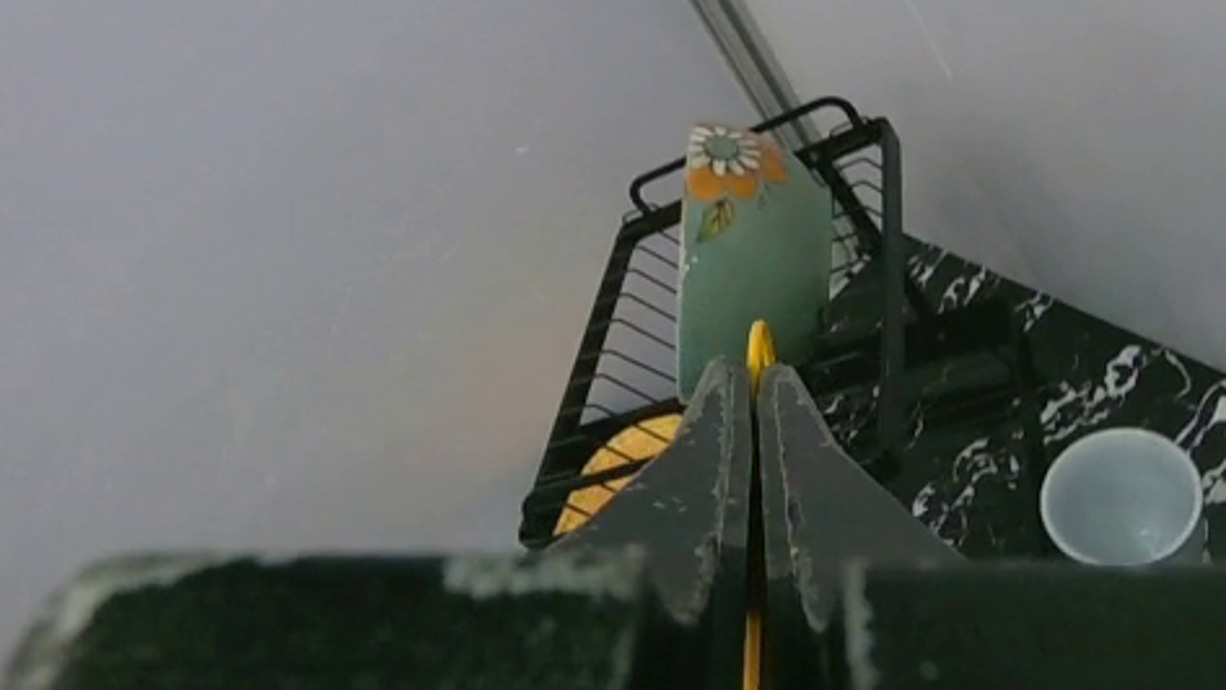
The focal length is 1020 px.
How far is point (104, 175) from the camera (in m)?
0.621
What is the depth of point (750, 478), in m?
0.099
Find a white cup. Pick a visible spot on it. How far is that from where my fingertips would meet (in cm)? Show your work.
Where the fingertips would meet: at (754, 385), depth ≈ 14.9 cm
White cup: at (1123, 494), depth ≈ 58.6 cm
Forward = object depth - fingertip depth = 58.6 - 14.9 = 43.7 cm
Right of the fingertips ≈ 20.8 cm
Down from the fingertips ≈ 12.1 cm
Total distance = √(forward² + right² + down²) = √(43.7² + 20.8² + 12.1²) = 49.9 cm
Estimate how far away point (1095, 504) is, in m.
0.583
